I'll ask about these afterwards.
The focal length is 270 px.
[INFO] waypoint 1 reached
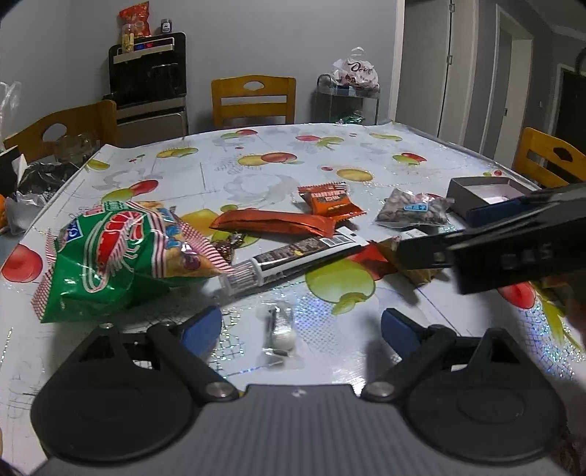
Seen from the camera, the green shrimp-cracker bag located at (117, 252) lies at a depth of 134mm.
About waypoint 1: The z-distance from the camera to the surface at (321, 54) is 1294mm.
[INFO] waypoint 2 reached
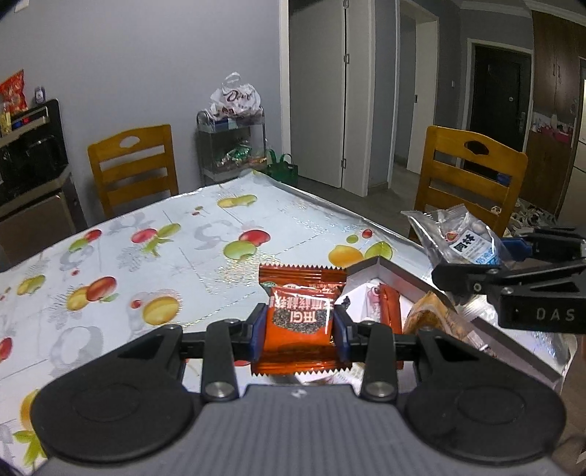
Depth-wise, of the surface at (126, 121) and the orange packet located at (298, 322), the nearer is the orange packet located at (298, 322).
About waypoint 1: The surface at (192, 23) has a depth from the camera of 975mm.
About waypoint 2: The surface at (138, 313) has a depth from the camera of 313mm.
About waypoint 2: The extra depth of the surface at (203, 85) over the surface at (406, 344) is 1138mm.
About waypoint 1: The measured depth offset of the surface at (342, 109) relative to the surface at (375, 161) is 982mm.
